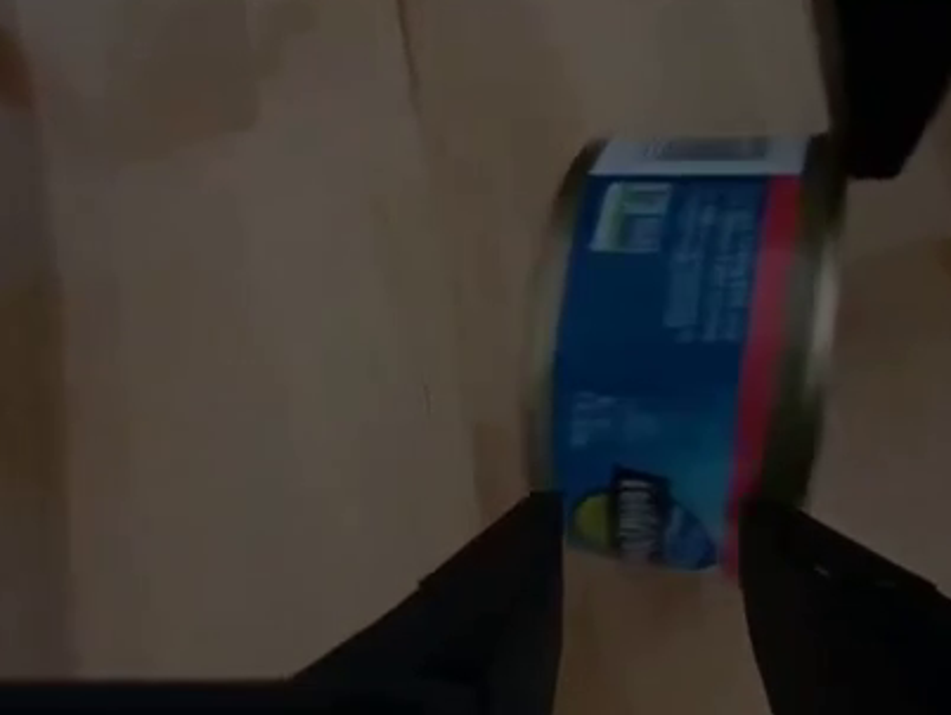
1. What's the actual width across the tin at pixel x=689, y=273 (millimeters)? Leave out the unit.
41
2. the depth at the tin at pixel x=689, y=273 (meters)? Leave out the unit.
0.106
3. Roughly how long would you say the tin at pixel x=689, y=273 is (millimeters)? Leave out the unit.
65
